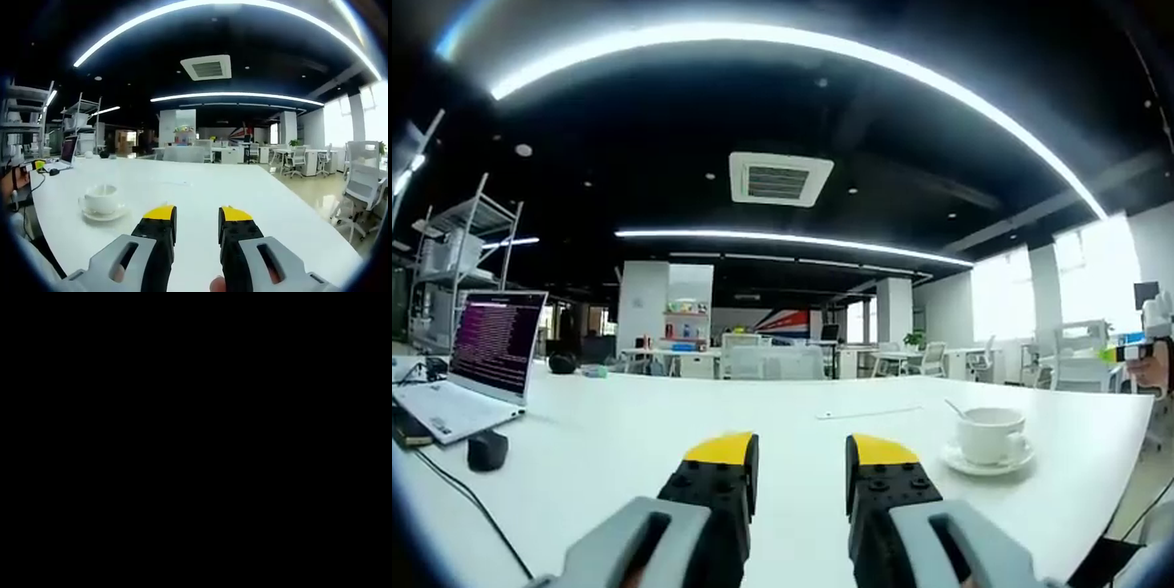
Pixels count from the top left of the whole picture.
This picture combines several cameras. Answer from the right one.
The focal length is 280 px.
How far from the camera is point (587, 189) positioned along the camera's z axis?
2699mm

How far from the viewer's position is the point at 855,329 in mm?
5867

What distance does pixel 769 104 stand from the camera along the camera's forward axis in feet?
6.24

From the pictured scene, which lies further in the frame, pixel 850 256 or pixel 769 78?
pixel 850 256

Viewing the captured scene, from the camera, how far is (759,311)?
563.8 centimetres

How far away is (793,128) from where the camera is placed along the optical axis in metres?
2.19

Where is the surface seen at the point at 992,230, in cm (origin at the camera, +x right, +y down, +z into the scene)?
(339.5, -108.8, 356.6)

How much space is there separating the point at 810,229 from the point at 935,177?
2.06 m

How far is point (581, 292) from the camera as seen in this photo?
4564 mm

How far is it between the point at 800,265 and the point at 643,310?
130.90 inches

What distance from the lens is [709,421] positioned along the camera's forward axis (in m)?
0.54

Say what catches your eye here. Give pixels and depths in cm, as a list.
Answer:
- white tabletop [614, 443]: 33.9 cm

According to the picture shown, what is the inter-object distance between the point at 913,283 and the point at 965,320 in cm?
166.9

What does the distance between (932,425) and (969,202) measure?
11.940 feet

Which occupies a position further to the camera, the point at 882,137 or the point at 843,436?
the point at 882,137

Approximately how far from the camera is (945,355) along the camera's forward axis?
3.69 m

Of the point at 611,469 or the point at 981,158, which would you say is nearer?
the point at 611,469

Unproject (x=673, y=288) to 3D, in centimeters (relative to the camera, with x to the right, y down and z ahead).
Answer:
(-171.5, -10.6, 414.3)
